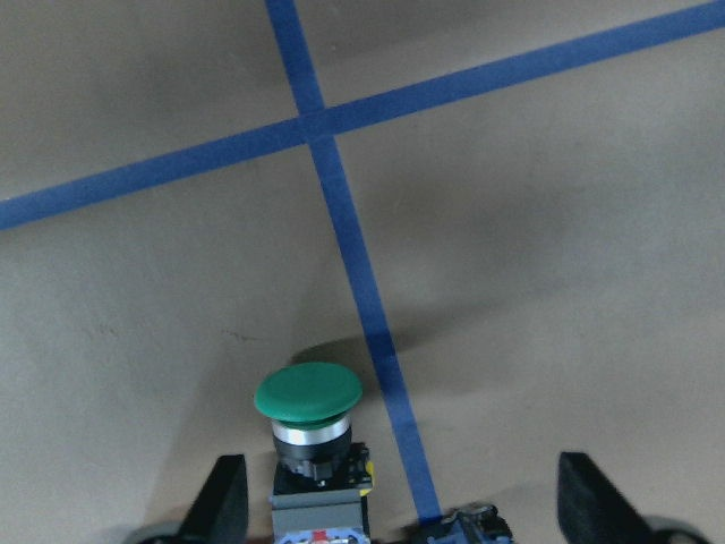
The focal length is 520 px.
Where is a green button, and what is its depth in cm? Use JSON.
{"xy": [306, 396], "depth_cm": 18.5}
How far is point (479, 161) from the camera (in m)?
0.200
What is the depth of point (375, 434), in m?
0.217
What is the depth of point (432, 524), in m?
0.223
